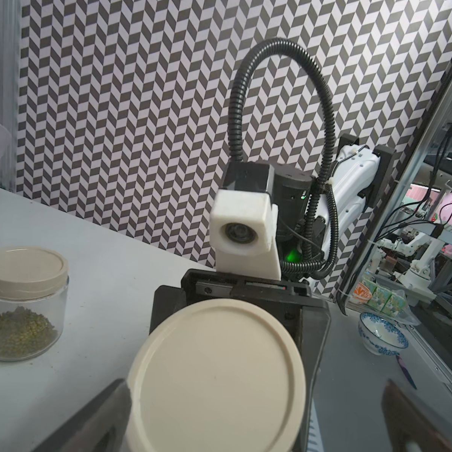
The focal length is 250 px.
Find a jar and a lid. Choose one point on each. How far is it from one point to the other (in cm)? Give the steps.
Jar: pixel (22, 280), depth: about 27.2 cm
Lid: pixel (216, 380), depth: about 11.8 cm
Offset across the image: about 22.4 cm
Depth offset = 27.2 - 11.8 = 15.4 cm
Distance = sqrt(offset across the image^2 + depth offset^2) = sqrt(22.4^2 + 15.4^2) = 27.2 cm
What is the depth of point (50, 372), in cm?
30.7
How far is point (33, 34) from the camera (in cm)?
59.8
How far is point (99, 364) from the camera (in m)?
0.337
